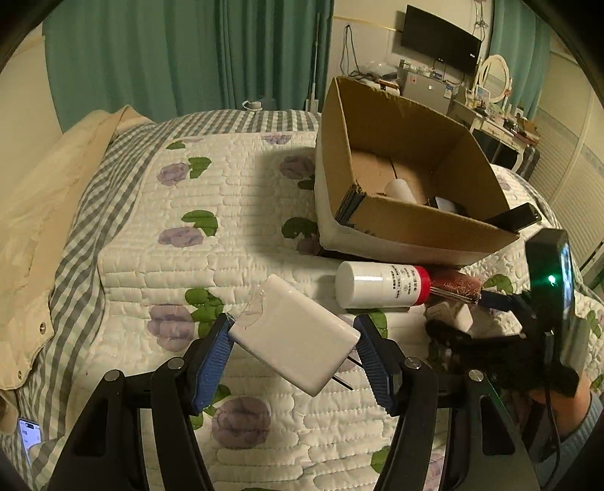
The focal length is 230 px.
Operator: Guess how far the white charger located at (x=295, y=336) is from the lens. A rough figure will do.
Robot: 91 mm
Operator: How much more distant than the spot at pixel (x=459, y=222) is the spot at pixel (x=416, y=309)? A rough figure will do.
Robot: 36 mm
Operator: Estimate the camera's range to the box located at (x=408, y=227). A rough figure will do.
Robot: 152 mm
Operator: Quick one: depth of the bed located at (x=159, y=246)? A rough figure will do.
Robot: 189 mm
